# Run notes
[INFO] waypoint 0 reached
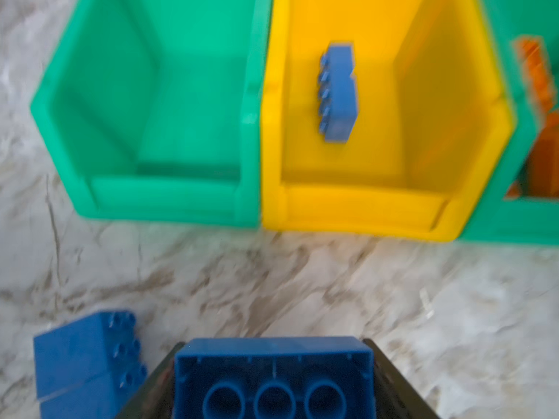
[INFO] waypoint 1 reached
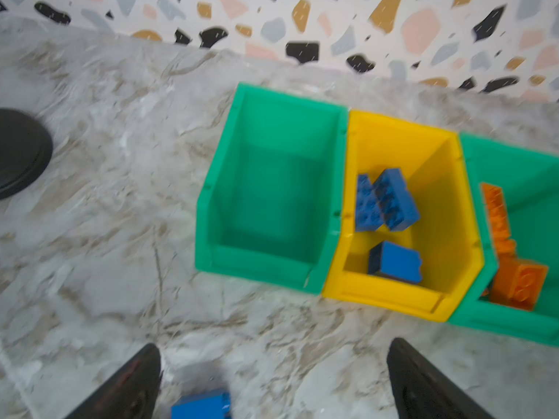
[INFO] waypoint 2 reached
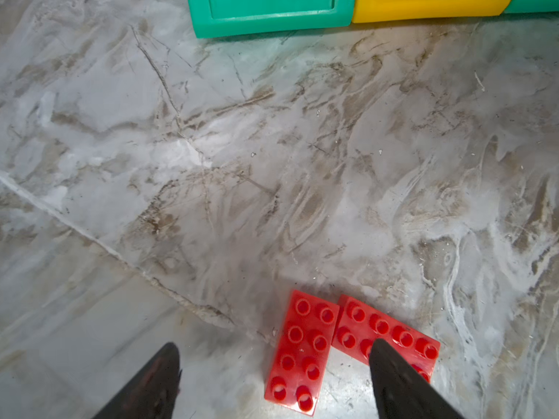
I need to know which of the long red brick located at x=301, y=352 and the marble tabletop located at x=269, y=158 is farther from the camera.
The marble tabletop.
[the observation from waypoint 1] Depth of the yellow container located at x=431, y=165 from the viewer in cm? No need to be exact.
29 cm.
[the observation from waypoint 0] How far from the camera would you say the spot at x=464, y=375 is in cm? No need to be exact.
15 cm.
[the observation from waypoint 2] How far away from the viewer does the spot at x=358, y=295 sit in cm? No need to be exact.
18 cm.
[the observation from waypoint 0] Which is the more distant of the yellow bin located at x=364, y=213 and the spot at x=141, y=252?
The spot at x=141, y=252.
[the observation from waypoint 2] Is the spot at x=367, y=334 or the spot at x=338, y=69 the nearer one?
The spot at x=367, y=334.
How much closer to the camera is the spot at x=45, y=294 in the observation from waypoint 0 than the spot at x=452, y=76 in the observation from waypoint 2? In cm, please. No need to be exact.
6 cm.
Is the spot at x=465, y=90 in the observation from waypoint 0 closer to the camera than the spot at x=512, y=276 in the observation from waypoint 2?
Yep.
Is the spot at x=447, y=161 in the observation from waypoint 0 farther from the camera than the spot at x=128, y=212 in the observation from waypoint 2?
Nope.
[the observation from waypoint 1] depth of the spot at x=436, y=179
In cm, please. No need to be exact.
27 cm.
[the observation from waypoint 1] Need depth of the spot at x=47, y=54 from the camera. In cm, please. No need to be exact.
35 cm.
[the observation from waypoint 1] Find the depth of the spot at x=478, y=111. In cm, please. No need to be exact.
41 cm.
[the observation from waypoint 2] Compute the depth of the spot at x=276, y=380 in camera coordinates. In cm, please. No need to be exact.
15 cm.
